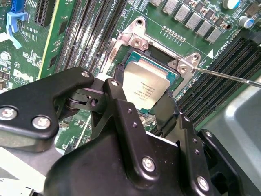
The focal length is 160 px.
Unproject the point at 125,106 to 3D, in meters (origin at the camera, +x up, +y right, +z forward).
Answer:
(-0.005, -0.002, 0.088)

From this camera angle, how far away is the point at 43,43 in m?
0.139

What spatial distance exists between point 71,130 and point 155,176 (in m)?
0.161

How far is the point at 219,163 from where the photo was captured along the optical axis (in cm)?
10.1

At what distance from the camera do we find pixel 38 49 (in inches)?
5.57

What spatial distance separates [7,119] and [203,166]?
0.088 m

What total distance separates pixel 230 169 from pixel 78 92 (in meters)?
0.102

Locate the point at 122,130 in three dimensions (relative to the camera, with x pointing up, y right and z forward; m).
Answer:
(-0.016, -0.003, 0.074)

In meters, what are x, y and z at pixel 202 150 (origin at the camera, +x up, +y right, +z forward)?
(-0.031, 0.042, 0.092)

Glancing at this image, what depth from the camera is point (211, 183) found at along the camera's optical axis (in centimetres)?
7.3

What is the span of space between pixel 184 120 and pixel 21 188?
241 mm

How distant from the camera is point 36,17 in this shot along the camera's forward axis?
0.118m

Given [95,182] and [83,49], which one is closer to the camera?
[95,182]

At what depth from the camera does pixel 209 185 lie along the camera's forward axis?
0.231ft

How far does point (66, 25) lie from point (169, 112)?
105mm

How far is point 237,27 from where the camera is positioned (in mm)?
125

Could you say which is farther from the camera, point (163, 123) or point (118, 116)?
point (163, 123)

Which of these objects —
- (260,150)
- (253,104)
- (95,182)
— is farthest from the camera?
(253,104)

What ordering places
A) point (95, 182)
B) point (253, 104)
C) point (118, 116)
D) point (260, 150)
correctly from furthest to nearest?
1. point (253, 104)
2. point (260, 150)
3. point (118, 116)
4. point (95, 182)

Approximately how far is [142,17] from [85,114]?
11.6cm

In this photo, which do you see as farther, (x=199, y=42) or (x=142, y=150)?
(x=199, y=42)

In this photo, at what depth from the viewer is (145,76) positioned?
0.466 feet

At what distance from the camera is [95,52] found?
139 millimetres
